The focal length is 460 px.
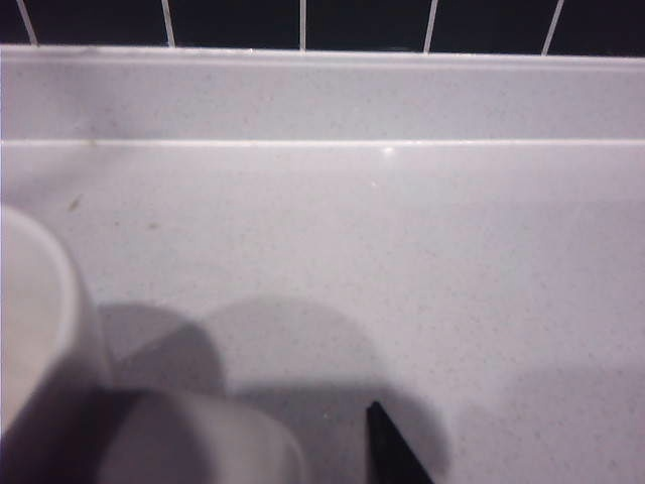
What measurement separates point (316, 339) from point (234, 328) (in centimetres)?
3.4

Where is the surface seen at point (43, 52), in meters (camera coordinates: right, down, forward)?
(-0.161, -0.106, 0.260)

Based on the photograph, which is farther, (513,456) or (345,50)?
(345,50)

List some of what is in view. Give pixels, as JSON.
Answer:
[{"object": "mug", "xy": [35, 334]}]

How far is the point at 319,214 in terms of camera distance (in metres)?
0.25

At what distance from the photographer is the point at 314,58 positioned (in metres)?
0.28

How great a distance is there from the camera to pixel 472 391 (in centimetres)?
17.1

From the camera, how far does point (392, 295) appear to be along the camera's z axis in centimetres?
20.6

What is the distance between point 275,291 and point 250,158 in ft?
0.38

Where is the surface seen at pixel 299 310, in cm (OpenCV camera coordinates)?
(-1.2, 3.0, 19.7)

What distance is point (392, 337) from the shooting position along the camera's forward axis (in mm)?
188

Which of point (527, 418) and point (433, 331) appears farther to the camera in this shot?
point (433, 331)

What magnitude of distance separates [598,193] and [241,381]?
23.7cm

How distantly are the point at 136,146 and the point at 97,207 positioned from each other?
0.06m

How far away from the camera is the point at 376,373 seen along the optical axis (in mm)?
175

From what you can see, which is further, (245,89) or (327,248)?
(245,89)

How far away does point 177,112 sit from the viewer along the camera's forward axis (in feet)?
0.93

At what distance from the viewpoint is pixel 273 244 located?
0.750ft
